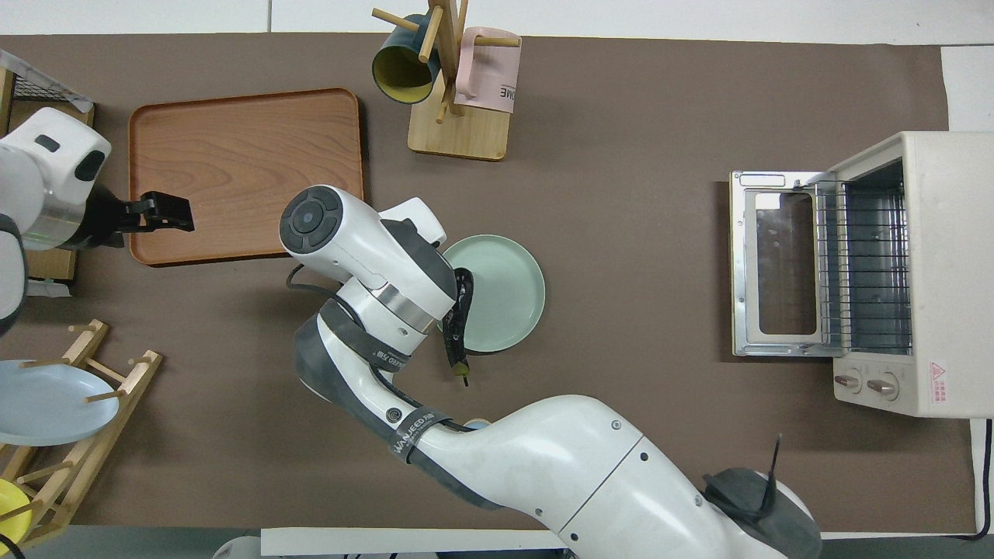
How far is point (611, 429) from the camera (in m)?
0.416
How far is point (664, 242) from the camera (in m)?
0.855
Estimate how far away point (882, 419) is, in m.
0.842
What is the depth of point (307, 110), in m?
0.875
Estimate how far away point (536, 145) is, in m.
0.876
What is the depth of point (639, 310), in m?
0.849
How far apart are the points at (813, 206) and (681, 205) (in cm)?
19.4
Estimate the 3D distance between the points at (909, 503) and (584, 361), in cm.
54.4
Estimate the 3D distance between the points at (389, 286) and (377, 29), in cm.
58.6
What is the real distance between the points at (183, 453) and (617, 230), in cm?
76.0
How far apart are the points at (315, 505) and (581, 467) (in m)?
0.578
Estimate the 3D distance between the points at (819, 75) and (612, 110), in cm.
35.1
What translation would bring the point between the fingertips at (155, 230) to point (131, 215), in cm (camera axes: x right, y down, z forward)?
3.9, -0.7, -10.1
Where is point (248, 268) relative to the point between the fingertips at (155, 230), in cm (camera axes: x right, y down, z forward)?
3.6, 4.4, 17.2
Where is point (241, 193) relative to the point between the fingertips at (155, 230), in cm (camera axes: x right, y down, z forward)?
2.1, -7.5, 18.0
